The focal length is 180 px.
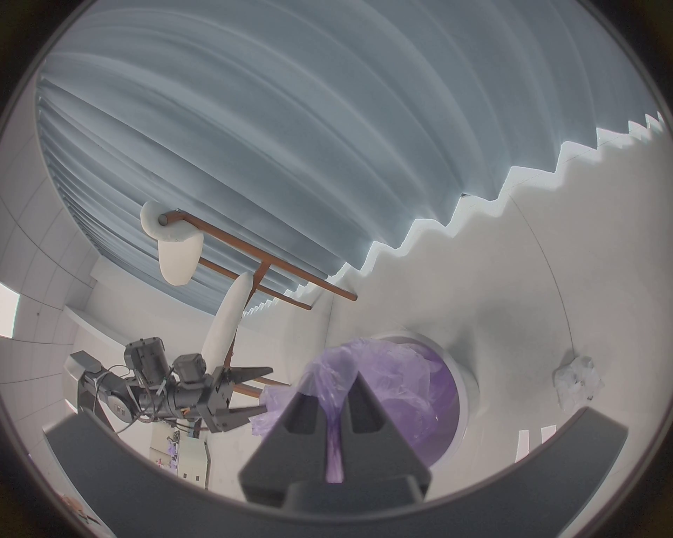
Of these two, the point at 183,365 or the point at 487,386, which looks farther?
the point at 487,386

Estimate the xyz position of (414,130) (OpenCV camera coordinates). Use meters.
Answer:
(0.188, -0.330, 0.343)

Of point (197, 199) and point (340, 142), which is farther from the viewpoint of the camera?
point (197, 199)

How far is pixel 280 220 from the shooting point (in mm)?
659

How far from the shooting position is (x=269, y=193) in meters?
0.53

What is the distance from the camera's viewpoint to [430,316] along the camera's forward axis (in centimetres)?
45.7

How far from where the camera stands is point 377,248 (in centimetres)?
75.2

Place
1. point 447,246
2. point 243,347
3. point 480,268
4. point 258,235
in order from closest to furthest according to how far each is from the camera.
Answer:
point 480,268 → point 447,246 → point 258,235 → point 243,347

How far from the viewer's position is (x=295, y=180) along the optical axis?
0.54 m

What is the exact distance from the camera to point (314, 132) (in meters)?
0.40

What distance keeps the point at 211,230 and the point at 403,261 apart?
2.030ft

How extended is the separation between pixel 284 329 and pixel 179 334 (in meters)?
2.28

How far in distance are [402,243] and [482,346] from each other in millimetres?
426

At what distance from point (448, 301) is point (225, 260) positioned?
109.1 cm

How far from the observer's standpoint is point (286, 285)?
1104 millimetres

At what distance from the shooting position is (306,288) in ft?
3.64

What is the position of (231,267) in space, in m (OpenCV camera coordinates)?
(-0.624, -0.017, 1.007)

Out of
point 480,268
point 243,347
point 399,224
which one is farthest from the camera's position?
point 243,347

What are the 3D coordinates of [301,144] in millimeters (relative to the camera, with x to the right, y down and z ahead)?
(-87, -322, 406)

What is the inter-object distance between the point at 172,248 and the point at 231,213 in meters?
0.26

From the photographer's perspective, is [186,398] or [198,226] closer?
[186,398]

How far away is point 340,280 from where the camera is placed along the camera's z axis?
864 millimetres

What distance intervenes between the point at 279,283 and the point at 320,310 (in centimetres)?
35.9
